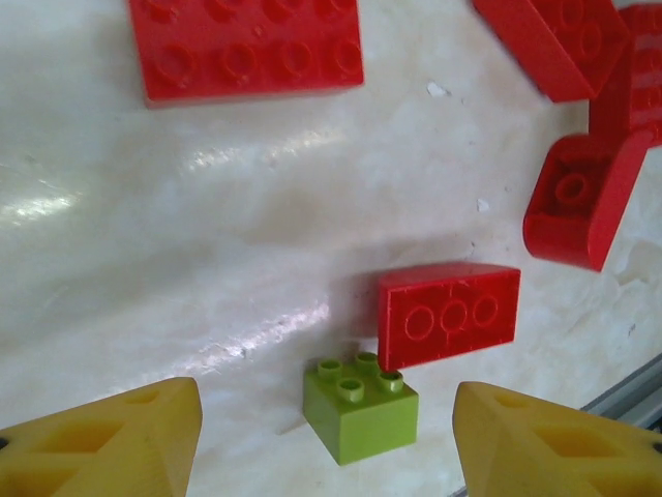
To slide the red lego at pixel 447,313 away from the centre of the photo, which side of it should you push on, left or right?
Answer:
left
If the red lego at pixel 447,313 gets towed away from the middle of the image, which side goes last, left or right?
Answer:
left
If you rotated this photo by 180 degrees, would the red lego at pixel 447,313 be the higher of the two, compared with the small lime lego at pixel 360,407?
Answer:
no
